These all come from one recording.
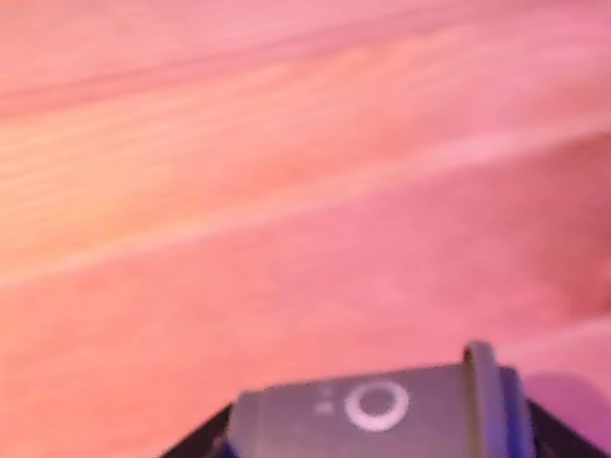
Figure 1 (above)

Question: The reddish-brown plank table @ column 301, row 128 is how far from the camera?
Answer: Looks like 202 millimetres.

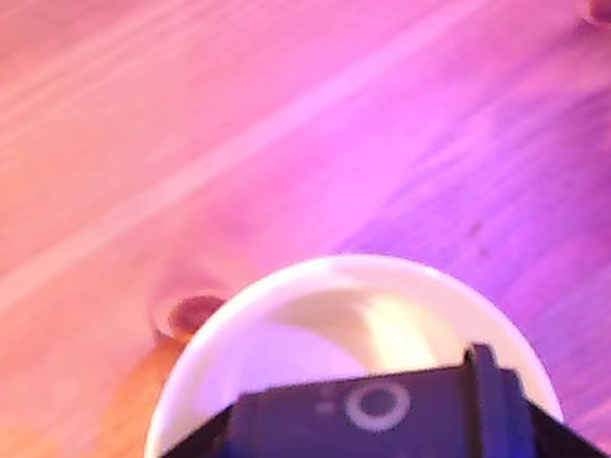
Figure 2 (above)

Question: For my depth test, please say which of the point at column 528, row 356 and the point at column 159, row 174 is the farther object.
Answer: Farther: the point at column 159, row 174

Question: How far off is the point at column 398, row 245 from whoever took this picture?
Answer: The depth is 249 millimetres.

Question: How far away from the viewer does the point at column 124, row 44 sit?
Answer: Looks like 248 millimetres.

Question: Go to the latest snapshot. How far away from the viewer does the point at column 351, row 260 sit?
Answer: Estimated at 169 millimetres.

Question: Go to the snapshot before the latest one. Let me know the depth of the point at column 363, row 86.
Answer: Roughly 210 millimetres.

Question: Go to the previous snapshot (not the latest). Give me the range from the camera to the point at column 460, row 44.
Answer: The point at column 460, row 44 sits about 218 millimetres away.

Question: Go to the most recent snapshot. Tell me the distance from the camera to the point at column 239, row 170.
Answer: It's about 247 millimetres away.

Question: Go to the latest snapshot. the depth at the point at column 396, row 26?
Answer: I'd estimate 257 millimetres.

